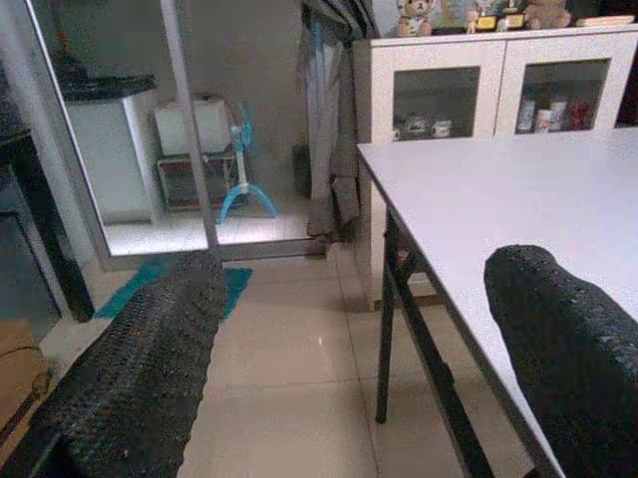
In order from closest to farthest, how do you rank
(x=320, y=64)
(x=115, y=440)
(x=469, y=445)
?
1. (x=115, y=440)
2. (x=469, y=445)
3. (x=320, y=64)

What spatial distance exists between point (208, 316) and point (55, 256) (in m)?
1.348

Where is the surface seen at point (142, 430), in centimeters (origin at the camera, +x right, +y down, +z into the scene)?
(-2.8, 2.9, 6.1)

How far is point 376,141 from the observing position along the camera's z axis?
1.079m

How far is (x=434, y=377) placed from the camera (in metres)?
0.503

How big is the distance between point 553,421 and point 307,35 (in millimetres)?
1348

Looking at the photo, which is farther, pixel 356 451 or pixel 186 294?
pixel 356 451

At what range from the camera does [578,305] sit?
0.234ft

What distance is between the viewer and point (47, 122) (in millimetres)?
1257

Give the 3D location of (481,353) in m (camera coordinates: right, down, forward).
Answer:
(0.112, 0.080, 0.284)

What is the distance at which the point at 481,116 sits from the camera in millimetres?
1098

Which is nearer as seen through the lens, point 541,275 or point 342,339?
point 541,275

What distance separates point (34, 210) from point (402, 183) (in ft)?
3.533

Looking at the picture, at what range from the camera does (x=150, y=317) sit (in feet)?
0.231

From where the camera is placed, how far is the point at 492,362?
0.266 metres

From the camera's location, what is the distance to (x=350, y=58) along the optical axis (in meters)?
1.231

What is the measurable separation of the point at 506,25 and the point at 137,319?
57.10 inches

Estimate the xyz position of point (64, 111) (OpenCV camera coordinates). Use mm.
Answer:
(-837, -418, 1296)

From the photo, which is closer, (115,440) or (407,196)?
(115,440)

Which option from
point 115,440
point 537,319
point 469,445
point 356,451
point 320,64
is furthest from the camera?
point 320,64

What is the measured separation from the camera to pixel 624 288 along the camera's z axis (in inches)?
13.85

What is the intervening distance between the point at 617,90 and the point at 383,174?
0.906m

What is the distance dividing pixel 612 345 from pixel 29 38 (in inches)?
61.63
